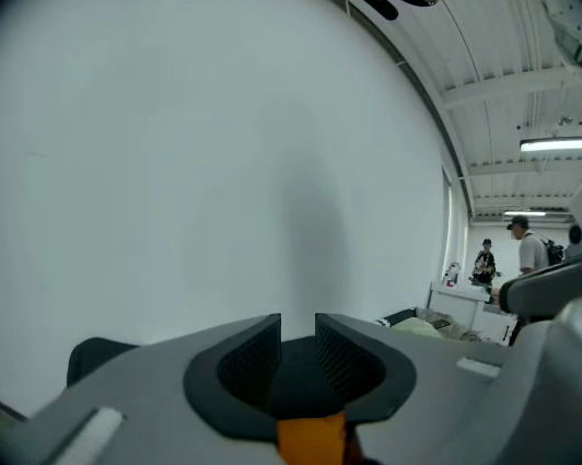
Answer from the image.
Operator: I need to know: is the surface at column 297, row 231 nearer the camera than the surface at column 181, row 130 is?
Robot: No.
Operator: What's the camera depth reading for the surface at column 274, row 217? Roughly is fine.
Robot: 41 cm.
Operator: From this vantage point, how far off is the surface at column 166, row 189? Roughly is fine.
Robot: 29 cm.
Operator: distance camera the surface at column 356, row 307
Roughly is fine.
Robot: 58 cm.
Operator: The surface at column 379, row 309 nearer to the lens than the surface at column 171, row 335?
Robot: No.
